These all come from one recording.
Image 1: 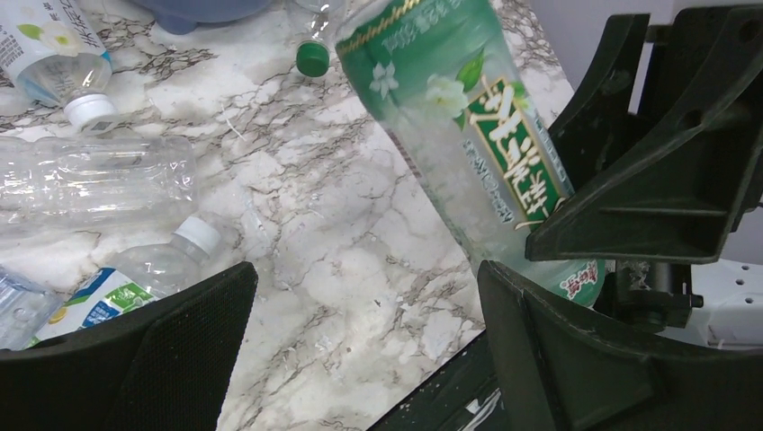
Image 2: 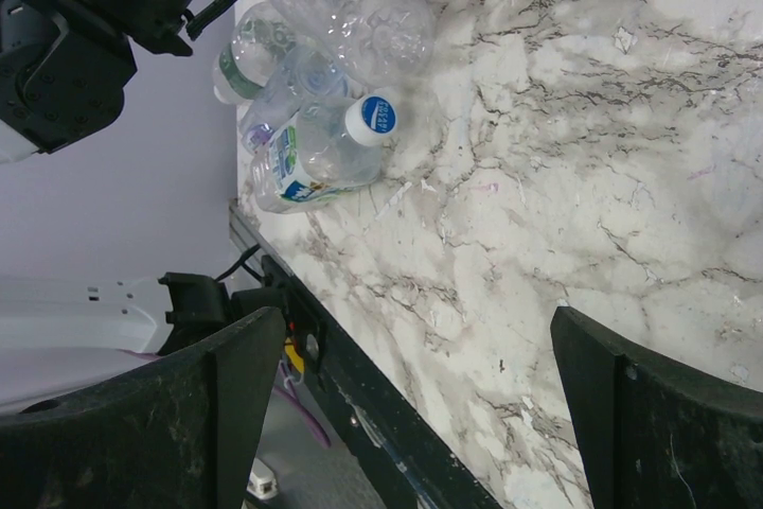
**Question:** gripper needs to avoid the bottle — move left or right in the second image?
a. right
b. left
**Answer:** a.

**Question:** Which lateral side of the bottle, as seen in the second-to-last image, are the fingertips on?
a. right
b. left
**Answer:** a.

